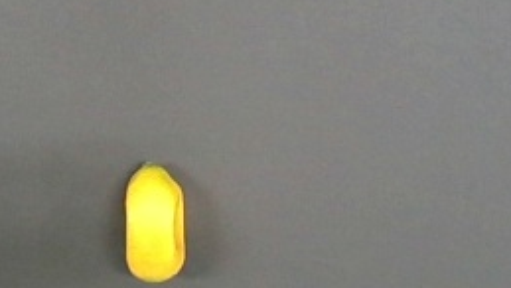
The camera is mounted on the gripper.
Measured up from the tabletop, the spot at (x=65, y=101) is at 0 cm.
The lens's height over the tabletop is 57 cm.
